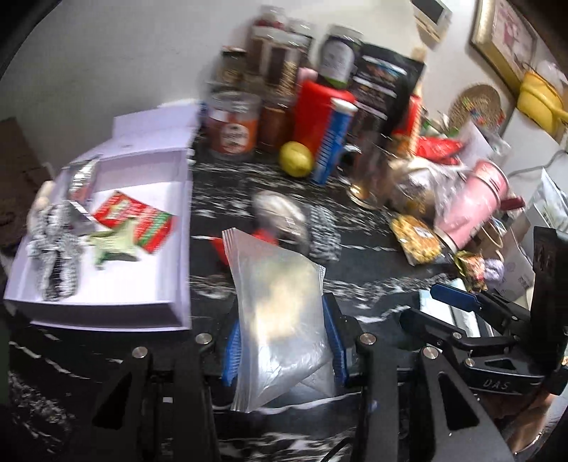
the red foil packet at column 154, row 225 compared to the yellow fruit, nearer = the red foil packet
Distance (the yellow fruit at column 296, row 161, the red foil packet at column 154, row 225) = 9 inches
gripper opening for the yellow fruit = 2 inches
